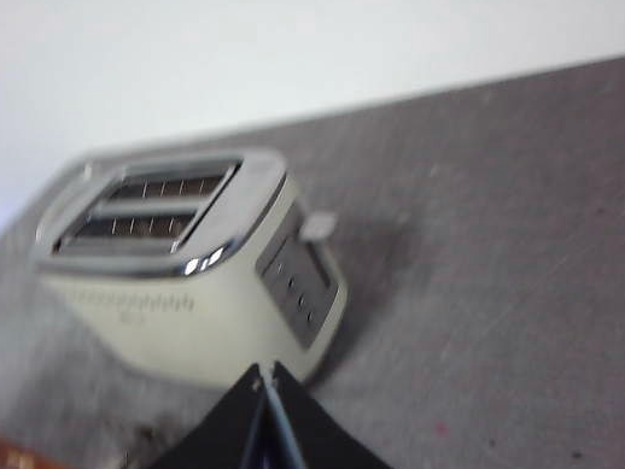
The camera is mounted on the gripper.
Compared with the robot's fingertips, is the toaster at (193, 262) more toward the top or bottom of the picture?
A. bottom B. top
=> B
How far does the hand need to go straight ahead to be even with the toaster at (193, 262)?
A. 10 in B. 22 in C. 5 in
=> A
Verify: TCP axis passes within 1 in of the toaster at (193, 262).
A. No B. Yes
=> A
